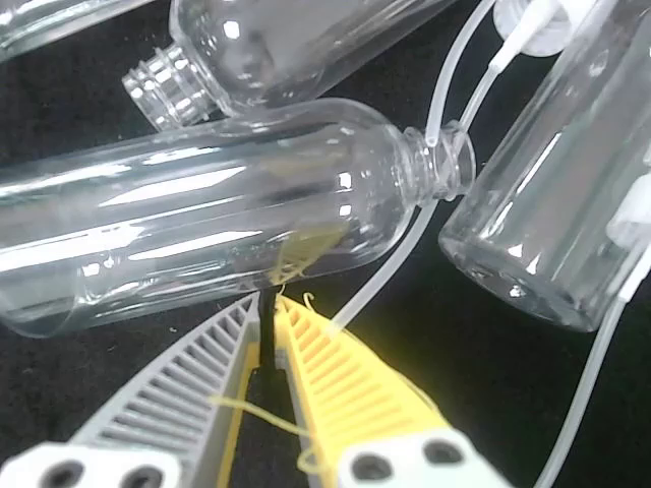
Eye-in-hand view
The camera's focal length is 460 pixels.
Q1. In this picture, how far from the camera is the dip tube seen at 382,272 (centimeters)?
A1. Estimated at 14.1 cm.

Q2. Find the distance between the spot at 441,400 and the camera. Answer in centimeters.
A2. 13.8 cm.

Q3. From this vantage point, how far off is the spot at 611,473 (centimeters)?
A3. Roughly 13.5 cm from the viewpoint.

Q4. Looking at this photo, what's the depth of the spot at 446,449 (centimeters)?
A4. 8.8 cm, roughly.

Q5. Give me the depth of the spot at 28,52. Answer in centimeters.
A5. Approximately 14.5 cm.

